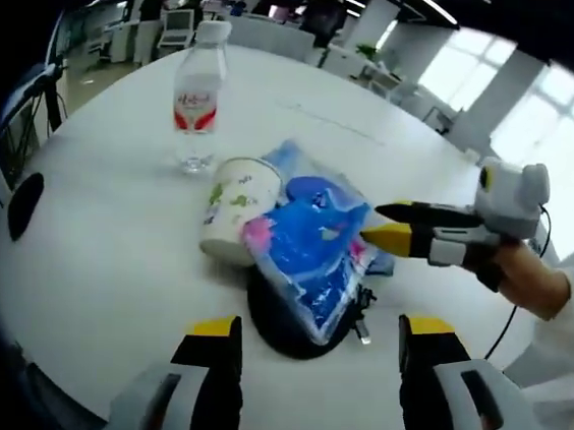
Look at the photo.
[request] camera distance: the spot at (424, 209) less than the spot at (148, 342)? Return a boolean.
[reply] false
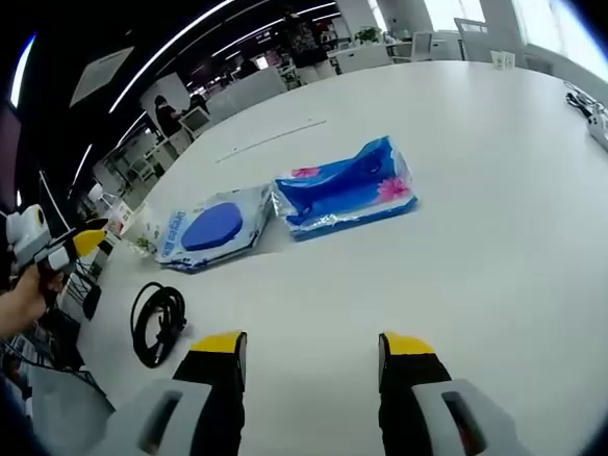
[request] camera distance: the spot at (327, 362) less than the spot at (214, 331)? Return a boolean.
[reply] true
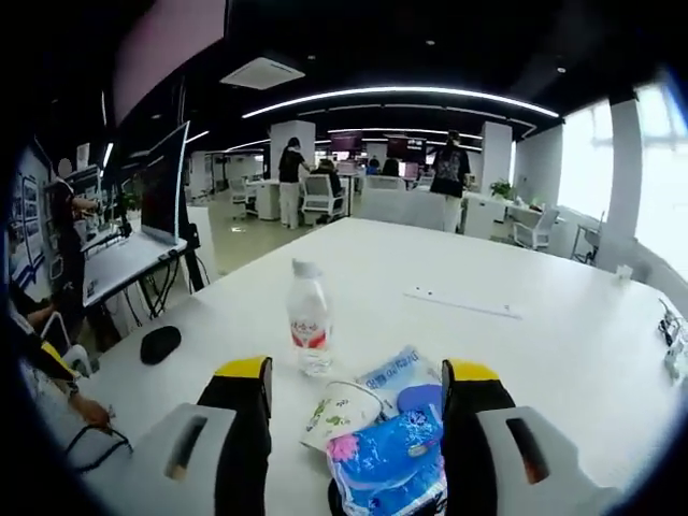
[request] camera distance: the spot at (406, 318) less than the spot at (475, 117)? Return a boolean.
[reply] true
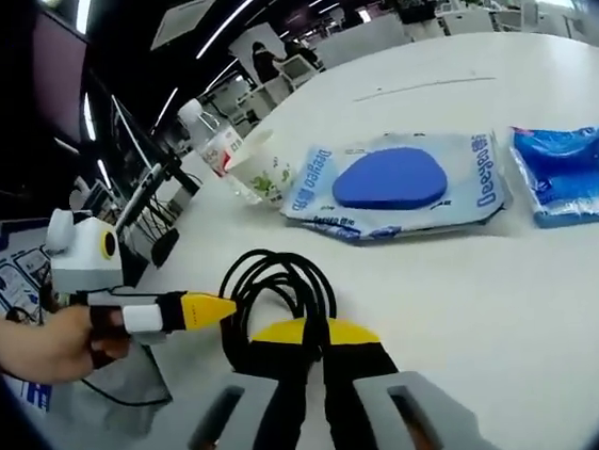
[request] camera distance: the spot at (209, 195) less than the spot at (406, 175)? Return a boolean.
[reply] false
